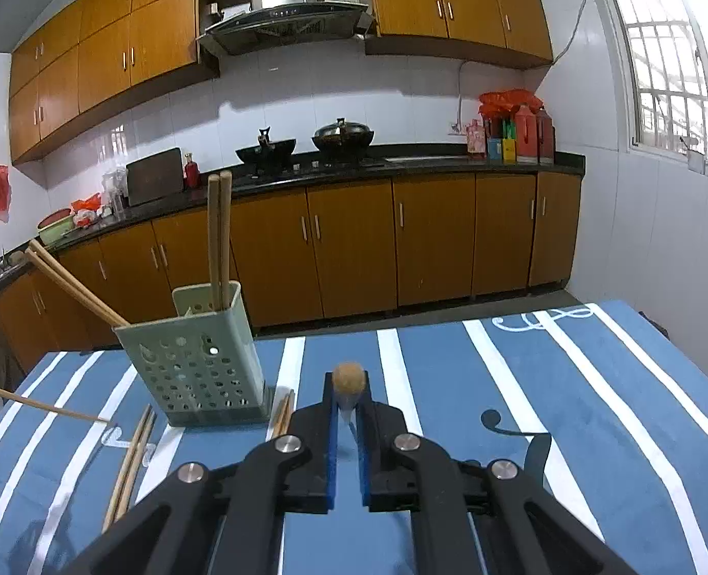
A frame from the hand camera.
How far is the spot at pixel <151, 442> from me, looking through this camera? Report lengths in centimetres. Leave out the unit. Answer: 27.3
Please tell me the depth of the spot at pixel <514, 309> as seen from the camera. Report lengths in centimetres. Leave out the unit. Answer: 158.6
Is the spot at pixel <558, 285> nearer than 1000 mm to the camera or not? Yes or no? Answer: No.
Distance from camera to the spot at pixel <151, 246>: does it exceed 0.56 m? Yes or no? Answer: Yes.
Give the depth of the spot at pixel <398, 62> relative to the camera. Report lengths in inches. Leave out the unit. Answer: 61.5
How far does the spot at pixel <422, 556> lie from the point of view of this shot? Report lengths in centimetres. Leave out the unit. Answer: 4.3
